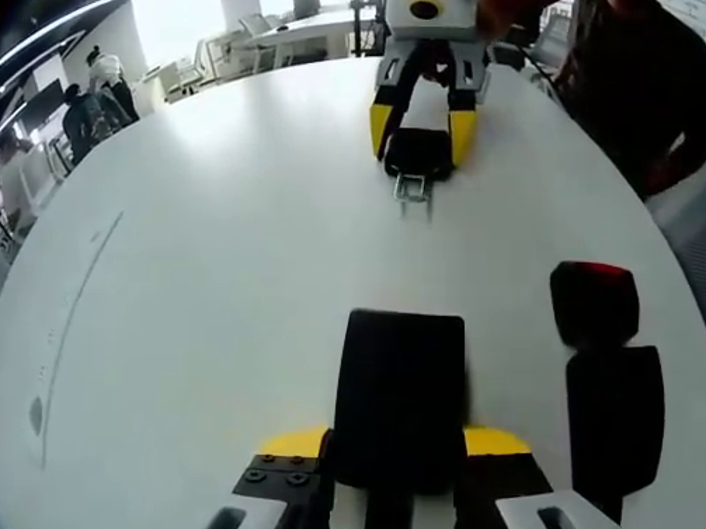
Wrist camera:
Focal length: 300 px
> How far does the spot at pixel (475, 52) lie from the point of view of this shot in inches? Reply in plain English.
About 7.5 inches.
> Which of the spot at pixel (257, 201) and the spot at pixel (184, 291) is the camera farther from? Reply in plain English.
The spot at pixel (257, 201) is further.
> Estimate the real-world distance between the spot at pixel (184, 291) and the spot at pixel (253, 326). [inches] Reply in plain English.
2.6 inches or so.
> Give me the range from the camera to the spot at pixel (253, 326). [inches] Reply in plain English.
That's 6.3 inches.
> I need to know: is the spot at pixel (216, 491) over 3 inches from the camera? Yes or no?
yes
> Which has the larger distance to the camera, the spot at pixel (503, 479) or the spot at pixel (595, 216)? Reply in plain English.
It would be the spot at pixel (595, 216).
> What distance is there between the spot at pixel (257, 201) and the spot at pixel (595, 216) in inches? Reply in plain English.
I'd say 10.8 inches.
